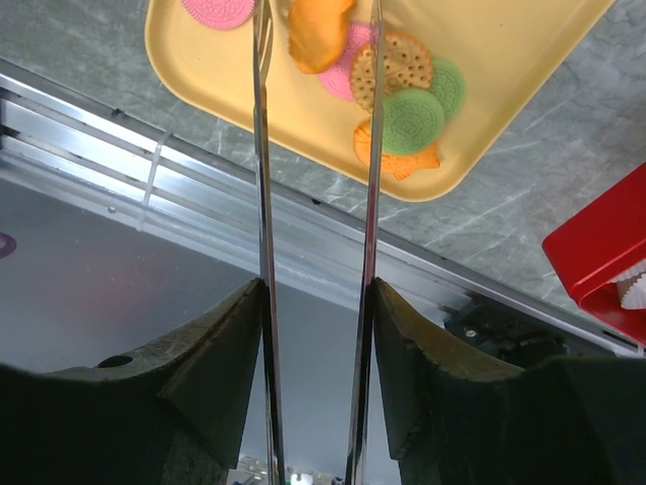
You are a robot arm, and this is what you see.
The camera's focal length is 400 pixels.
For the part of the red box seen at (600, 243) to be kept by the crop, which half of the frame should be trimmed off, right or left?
Left.

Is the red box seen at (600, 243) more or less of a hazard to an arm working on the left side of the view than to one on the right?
Less.

